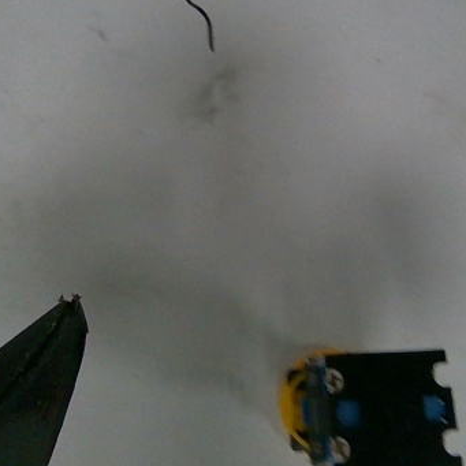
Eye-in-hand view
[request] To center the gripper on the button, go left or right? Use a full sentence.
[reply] The button is positioned to the gripper's right.
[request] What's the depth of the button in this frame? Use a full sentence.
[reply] Seen from the camera, the button lies at a depth of 0.134 metres.
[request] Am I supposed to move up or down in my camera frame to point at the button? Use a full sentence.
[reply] In the wrist camera frame, the gripper points at the button by going down.
